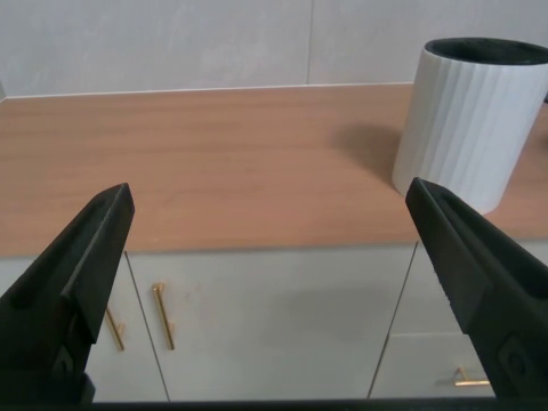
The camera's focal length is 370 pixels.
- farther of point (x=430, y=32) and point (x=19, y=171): point (x=430, y=32)
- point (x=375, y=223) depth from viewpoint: 49.8 centimeters
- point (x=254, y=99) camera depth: 89.5 centimeters
